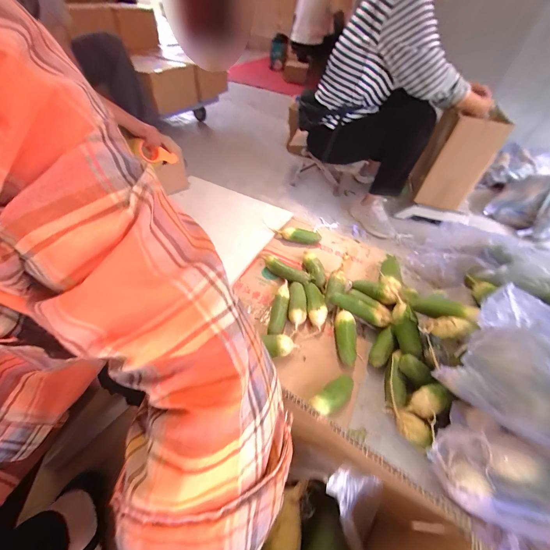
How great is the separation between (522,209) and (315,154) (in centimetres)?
117.4

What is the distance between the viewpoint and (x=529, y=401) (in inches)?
15.64

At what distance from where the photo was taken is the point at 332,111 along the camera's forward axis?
41.22 inches

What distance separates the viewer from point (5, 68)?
95 millimetres

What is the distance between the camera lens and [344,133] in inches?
43.45

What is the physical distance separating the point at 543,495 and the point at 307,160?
1.59 metres

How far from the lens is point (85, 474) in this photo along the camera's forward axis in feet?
1.61

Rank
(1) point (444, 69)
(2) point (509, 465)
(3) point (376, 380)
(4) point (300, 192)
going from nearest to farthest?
(2) point (509, 465)
(3) point (376, 380)
(1) point (444, 69)
(4) point (300, 192)

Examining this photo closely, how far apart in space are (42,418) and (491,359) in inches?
25.56

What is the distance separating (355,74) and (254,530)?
1277 mm

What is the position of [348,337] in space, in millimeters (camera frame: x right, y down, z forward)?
(210, 179, 714)

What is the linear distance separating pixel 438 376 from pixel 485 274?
0.47 m

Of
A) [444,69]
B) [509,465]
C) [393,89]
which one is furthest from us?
[393,89]

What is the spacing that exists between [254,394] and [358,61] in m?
1.25

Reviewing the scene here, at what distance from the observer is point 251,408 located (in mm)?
142

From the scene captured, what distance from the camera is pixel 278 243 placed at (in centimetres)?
104.3

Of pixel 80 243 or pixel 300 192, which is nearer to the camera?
pixel 80 243

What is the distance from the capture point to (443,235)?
1.10 metres

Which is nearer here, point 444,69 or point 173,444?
point 173,444

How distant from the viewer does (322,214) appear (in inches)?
51.29

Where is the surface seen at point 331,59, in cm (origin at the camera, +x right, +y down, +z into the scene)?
(23.2, -88.0, 102.7)

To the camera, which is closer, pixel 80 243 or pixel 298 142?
pixel 80 243

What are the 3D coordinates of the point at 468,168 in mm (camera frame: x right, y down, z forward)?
(899, -495, 1164)
